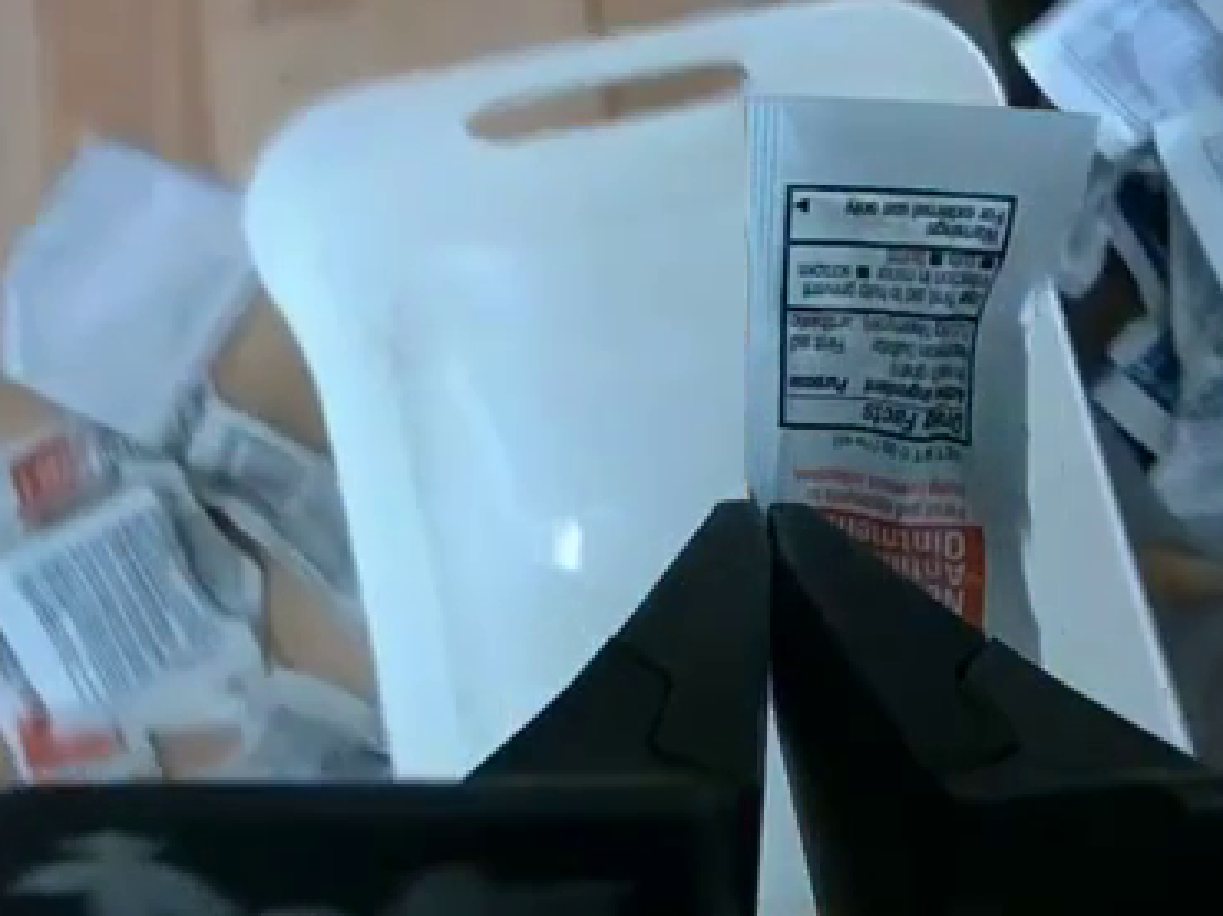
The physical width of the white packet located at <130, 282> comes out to 2.3 inches.
